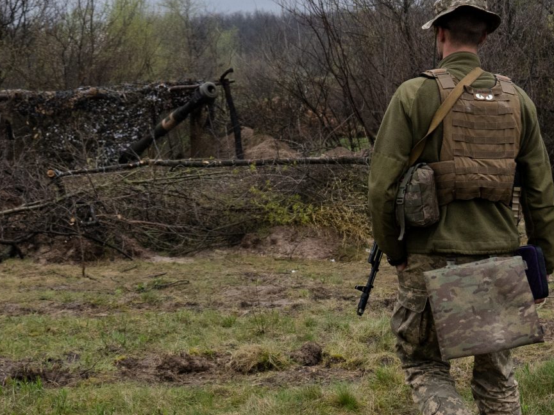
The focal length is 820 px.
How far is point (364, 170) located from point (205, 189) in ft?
7.23

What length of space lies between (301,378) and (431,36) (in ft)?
36.6

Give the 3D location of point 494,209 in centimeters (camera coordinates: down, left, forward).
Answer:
(1, -93, 353)

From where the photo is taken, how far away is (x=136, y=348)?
6235mm

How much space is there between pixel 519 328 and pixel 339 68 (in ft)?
46.3

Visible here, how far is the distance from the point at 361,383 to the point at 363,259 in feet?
17.4

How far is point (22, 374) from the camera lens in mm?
5407

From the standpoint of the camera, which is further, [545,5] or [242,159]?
[545,5]

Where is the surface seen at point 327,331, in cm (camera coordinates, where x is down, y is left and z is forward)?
(100, -41, 668)

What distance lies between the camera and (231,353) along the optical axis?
238 inches

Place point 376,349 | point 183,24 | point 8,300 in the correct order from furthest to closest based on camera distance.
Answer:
point 183,24 → point 8,300 → point 376,349

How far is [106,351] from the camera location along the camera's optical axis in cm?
612

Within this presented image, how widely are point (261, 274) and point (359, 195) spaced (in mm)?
2309

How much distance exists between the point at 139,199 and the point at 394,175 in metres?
7.73

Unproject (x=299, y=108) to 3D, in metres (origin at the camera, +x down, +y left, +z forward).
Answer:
(-2.50, -0.55, 20.60)

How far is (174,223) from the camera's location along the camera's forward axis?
10.9 meters

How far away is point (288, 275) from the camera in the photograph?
30.9 ft

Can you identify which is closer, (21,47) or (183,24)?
(21,47)

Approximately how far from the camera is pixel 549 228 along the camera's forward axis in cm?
368

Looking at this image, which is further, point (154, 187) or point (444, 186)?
point (154, 187)

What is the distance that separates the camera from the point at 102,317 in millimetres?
7331

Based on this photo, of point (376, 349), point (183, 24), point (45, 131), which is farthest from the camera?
point (183, 24)

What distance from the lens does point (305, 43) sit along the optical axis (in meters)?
19.7
